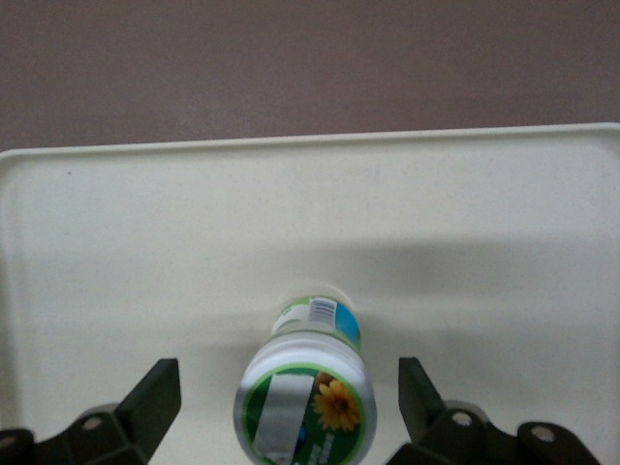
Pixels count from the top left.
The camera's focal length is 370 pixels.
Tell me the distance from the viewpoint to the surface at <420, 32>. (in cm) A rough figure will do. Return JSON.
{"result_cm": 20}

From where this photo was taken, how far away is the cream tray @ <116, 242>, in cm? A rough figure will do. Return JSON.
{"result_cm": 22}

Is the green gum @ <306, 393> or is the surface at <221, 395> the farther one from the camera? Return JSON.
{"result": "surface at <221, 395>"}

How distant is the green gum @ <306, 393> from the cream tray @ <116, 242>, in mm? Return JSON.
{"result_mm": 154}

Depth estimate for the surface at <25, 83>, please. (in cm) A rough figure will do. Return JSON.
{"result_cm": 22}

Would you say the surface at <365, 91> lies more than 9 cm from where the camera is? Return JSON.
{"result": true}

